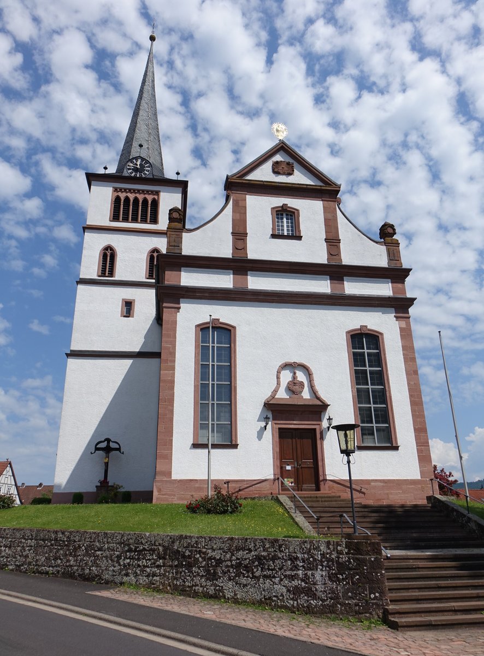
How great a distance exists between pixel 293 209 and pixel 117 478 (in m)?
15.6

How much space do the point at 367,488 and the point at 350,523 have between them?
12.1 feet

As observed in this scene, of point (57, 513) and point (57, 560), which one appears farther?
point (57, 513)

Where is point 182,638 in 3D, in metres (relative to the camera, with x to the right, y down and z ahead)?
(-0.90, 4.67, 7.44)

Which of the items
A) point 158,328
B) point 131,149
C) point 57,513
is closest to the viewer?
point 57,513

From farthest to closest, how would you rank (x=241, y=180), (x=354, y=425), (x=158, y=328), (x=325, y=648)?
(x=158, y=328) > (x=241, y=180) > (x=354, y=425) > (x=325, y=648)

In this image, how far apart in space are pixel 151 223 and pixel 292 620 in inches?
1094

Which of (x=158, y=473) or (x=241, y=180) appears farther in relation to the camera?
(x=241, y=180)

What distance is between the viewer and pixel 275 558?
9.73 meters

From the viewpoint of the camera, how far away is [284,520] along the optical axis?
13281mm

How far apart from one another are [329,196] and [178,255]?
25.1 feet

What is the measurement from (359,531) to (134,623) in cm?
734

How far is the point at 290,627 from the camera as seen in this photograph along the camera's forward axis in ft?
27.6

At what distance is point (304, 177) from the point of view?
22.8 m

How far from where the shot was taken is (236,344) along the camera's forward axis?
62.3ft

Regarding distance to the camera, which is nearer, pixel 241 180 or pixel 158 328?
pixel 241 180

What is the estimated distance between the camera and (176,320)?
748 inches

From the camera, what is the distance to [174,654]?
675 centimetres

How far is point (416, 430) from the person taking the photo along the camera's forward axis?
18.6 metres

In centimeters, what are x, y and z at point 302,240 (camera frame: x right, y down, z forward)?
(263, -377, 2139)

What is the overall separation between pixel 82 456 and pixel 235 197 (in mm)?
14870

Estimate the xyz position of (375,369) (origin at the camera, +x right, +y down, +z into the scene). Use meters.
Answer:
(5.27, 1.63, 19.50)

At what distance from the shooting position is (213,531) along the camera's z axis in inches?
454
